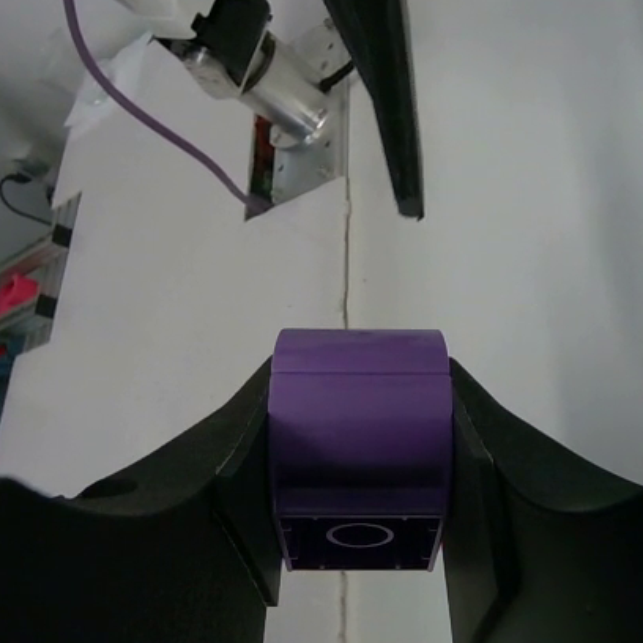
Q1. how far the small purple plastic lego brick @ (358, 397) from gripper fingers
Answer in centimetres. A rough figure will do.
A1. 4 cm

